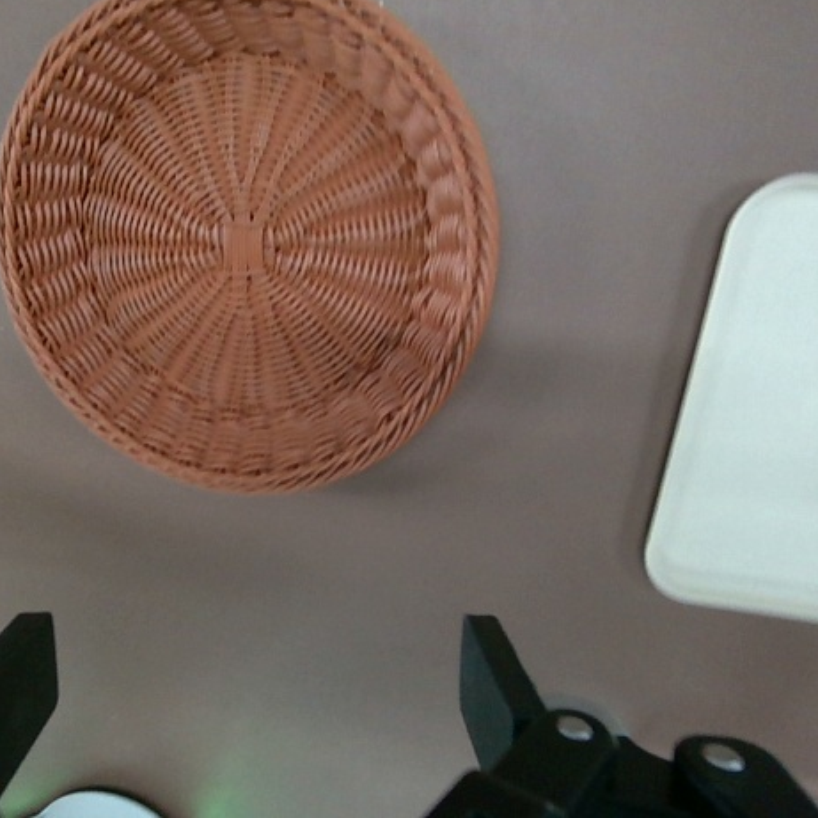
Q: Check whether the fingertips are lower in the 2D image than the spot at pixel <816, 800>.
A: no
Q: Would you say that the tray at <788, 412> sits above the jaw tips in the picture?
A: yes
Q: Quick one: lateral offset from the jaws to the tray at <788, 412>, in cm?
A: 29.9 cm right
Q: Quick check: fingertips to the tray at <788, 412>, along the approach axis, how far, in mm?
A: 252 mm
